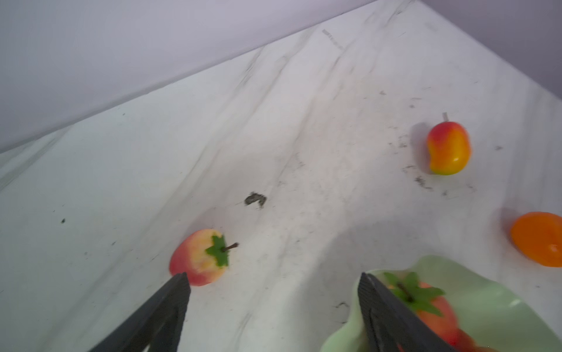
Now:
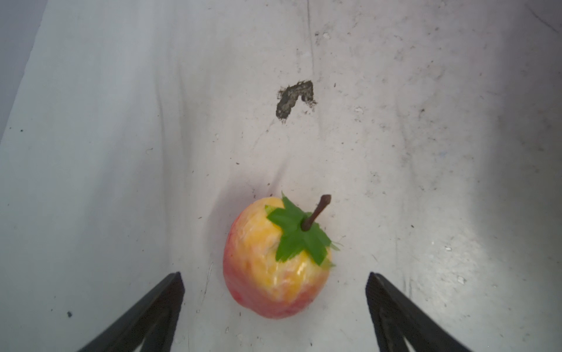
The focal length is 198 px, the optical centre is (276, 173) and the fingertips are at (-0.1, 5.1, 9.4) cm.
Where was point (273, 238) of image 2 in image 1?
[208, 245]
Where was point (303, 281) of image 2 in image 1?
[208, 267]
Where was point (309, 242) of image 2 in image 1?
[220, 256]
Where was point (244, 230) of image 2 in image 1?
[199, 235]
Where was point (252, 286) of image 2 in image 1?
[188, 257]
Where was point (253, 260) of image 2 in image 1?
[196, 247]
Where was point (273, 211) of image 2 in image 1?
[214, 235]
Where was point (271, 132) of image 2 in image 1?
[237, 206]
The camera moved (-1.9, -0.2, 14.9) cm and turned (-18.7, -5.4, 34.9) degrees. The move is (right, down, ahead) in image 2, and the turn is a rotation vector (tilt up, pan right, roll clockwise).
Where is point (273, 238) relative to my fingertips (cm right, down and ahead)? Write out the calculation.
Same point in image 1: (208, 245)
Lens distortion: small, but non-square pixels can throw off triangulation
Depth ~ 9.0 cm
Right of the camera ~ -0.2 cm
Down from the camera ~ 2.8 cm
From the fingertips = (right, down, depth) - fingertips = (-0.2, 2.8, 9.0) - (-0.1, 5.1, 9.4) = (-0.1, -2.3, -0.4) cm
Between the fingers? no
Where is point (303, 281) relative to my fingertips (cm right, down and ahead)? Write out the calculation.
Same point in image 1: (208, 267)
Lens distortion: small
Corrected for the turn = (208, 267) rotated by (18.7, 5.4, -34.9) degrees = (273, 212)
Disparity in y = 212 - 281 = -69 px
Pixels from centre = 212 - 173 = 39 px
Depth = (focal length * move down - pixels from centre * move ahead) / disparity = (198 * (-0.2) - 39 * 14.9) / (-69) = (-39.6 - 581.1) / (-69) = -620.7 / (-69) = 9.0 cm
Right of the camera ~ 1.2 cm
Down from the camera ~ 4.6 cm
From the fingertips = (right, down, depth) - fingertips = (1.2, 4.6, 9.0) - (-0.1, 5.1, 9.4) = (1.3, -0.5, -0.4) cm
Between the fingers? yes
